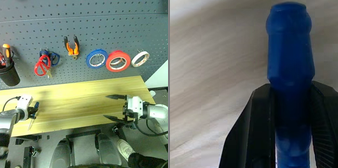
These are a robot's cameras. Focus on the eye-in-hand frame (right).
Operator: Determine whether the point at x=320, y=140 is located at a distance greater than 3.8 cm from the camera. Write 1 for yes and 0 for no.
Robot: 1
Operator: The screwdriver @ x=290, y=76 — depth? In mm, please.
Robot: 82 mm, roughly.
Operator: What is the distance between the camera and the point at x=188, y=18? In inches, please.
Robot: About 5.2 in from the camera.
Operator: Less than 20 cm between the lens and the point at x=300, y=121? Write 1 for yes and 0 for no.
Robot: 1
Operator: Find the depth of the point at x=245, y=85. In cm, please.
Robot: Depth: 13.2 cm.
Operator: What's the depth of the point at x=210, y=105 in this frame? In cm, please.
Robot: Somewhere near 13.3 cm.
